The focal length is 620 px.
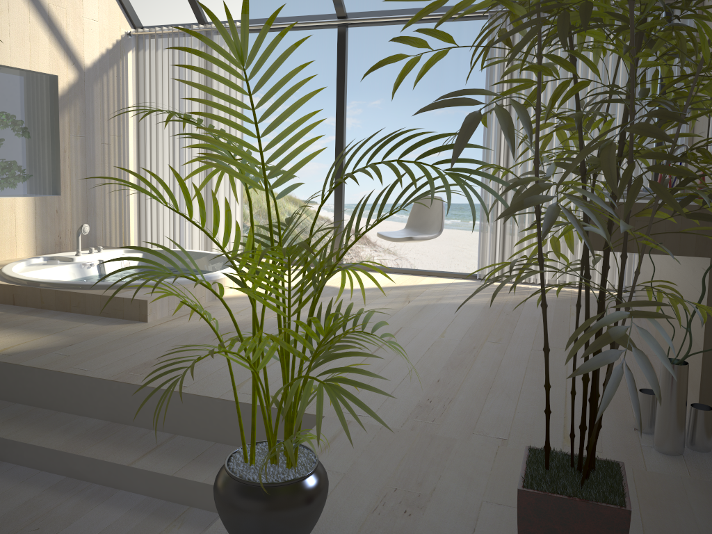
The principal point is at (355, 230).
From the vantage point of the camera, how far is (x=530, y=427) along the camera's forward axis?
2110mm

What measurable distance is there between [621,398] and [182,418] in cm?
170

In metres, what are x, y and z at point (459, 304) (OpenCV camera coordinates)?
(0.68, 0.49, 4.03)

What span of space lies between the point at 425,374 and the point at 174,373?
1.05 m

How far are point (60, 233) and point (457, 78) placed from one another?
38.0 ft

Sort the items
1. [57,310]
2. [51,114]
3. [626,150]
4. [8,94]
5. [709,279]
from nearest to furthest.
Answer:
[626,150] → [709,279] → [57,310] → [8,94] → [51,114]

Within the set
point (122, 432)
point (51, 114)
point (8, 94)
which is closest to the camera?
point (122, 432)

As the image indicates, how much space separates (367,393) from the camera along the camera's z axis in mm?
2394

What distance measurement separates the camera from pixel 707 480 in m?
1.77

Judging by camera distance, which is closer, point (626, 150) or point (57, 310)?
point (626, 150)

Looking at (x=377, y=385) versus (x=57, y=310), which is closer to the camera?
(x=377, y=385)

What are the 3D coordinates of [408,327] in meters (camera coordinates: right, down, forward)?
(0.29, 0.54, 3.41)

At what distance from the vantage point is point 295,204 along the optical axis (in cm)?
1519

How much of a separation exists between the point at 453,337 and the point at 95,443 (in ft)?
5.79

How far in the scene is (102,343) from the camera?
2.97 metres

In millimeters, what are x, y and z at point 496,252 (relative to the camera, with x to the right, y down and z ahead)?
(1080, 169, 4743)

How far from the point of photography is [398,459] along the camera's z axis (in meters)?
1.85

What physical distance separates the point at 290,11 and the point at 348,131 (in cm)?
313

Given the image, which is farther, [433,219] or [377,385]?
[433,219]

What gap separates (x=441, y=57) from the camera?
1.15 metres

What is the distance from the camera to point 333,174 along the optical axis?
51.2 inches

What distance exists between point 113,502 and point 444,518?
3.85 ft

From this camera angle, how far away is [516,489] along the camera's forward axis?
169 cm
